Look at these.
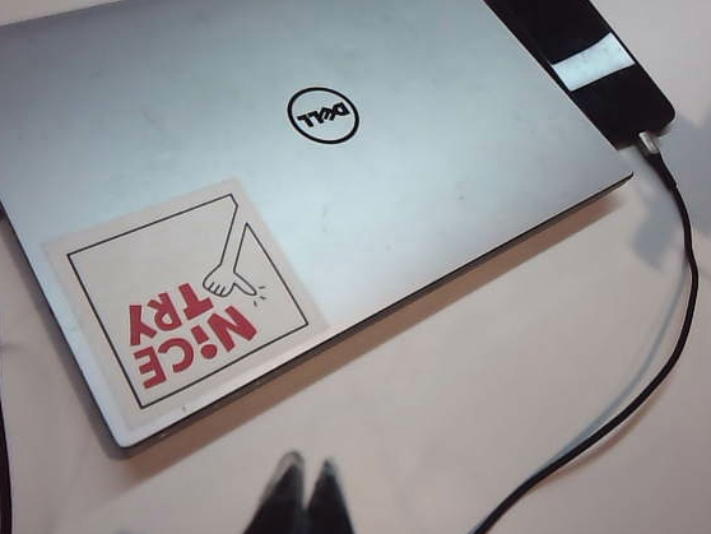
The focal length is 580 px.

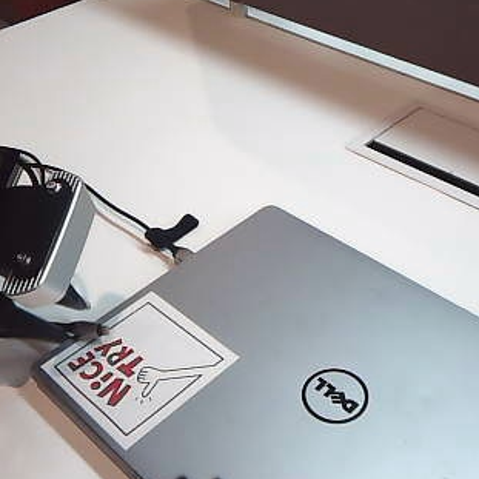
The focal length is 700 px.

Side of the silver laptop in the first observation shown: left.
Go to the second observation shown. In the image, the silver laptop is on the right.
